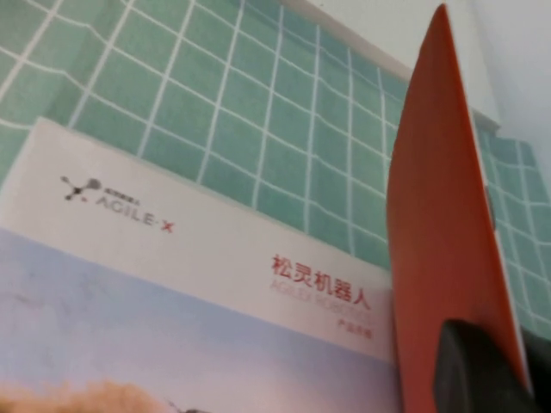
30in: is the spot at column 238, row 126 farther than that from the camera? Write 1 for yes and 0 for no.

0

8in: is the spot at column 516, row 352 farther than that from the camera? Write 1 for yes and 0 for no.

0

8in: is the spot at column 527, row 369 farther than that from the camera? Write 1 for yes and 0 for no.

0

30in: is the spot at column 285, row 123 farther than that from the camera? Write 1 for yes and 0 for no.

0

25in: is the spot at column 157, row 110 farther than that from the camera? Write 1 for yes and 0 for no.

0

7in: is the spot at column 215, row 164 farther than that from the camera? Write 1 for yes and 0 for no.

1

